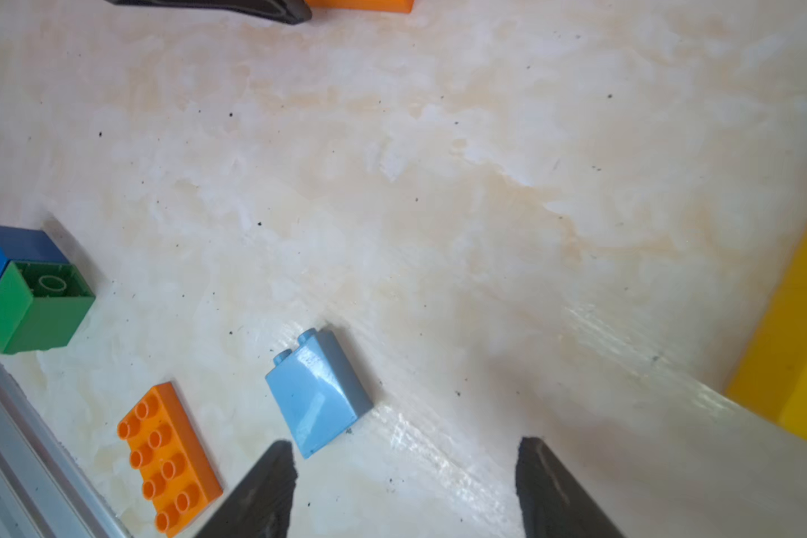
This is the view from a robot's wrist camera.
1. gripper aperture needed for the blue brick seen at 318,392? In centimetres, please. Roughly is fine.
The blue brick seen at 318,392: about 4 cm.
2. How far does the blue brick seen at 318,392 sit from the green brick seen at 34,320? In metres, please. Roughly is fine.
I'd say 0.18 m.
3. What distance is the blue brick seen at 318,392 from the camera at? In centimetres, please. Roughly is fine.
Depth: 16 cm.
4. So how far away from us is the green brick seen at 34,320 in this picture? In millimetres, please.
About 216 mm from the camera.
